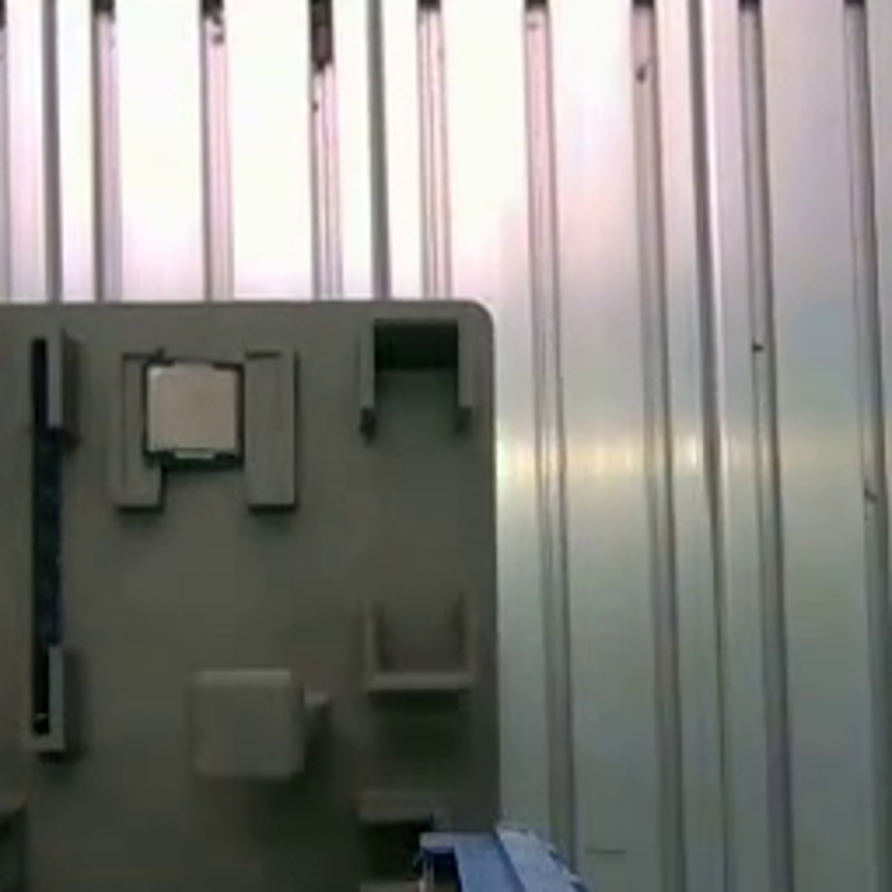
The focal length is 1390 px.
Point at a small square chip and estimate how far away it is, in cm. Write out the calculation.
Location: (190, 407)
Endpoints: (192, 362), (192, 463)
Apparent size = 463 - 362 = 101 px
Real size ≈ 3.6 cm
Depth = focal length * real size / apparent size = 1390 * 3.6 / 101 = 49.5 cm
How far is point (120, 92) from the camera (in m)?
0.508
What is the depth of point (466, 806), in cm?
49.7
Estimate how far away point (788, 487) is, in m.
0.512
